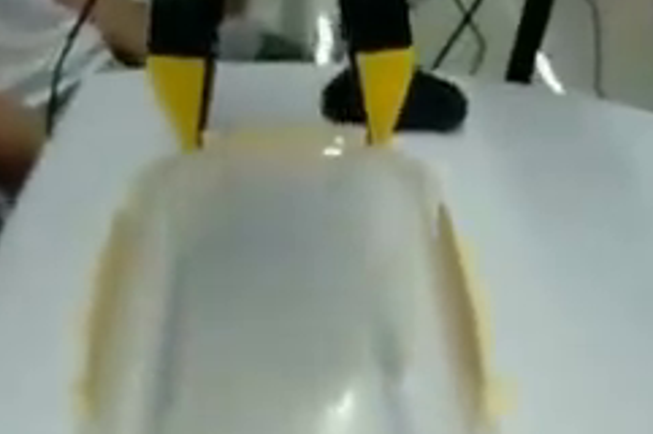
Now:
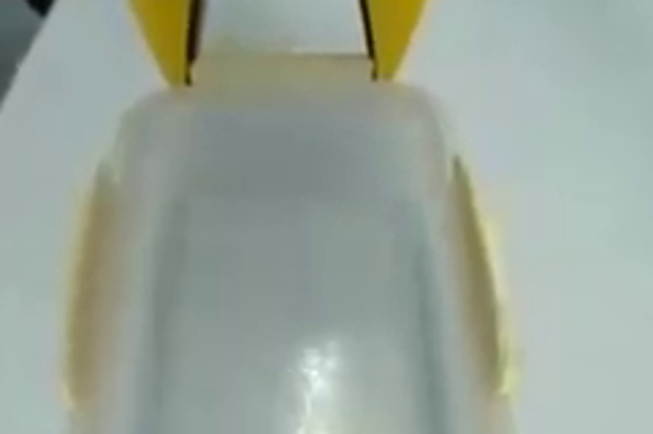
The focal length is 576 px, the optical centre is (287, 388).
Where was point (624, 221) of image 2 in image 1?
out of view
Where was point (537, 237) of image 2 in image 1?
out of view
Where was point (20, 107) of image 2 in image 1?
out of view
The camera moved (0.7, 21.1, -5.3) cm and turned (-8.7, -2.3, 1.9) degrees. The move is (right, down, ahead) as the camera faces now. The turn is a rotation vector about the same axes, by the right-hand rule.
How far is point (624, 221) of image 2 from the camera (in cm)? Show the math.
Same point in image 1: out of view, so can't triangulate
Estimated depth ~ 23.4 cm
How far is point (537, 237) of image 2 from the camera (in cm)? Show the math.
Same point in image 1: out of view, so can't triangulate
Estimated depth ~ 23.1 cm
